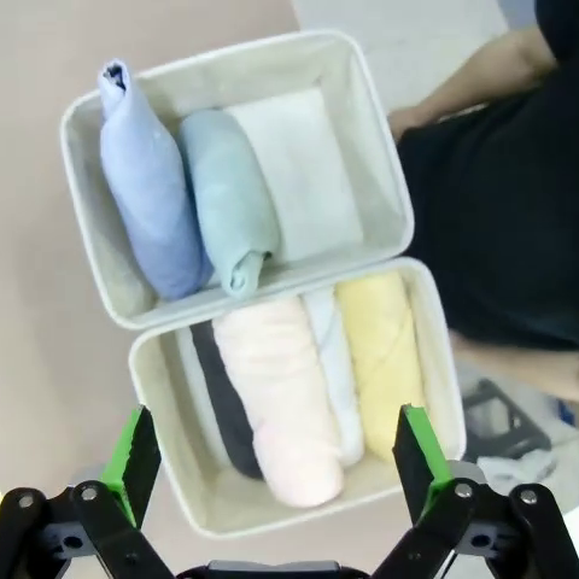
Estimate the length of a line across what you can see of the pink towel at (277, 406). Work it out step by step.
True span ≈ 7.5 cm
Edge pixels: (247, 417), (324, 391)
Apparent span = √((324 - 247)² + (417 - 391)²) = 81 px
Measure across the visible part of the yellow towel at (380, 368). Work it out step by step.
True span ≈ 7.1 cm
Edge pixels: (354, 373), (418, 361)
Apparent span = √((418 - 354)² + (373 - 361)²) = 65 px
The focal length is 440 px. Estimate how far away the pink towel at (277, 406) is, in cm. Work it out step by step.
Depth = focal length · true span / apparent span = 440 · 7.5 / 81 = 40.7 cm
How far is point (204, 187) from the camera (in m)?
0.388
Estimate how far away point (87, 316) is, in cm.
50.4
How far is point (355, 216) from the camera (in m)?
0.496
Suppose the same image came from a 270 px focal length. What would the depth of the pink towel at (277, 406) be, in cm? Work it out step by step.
Depth = focal length · true span / apparent span = 270 · 7.5 / 81 = 25.0 cm
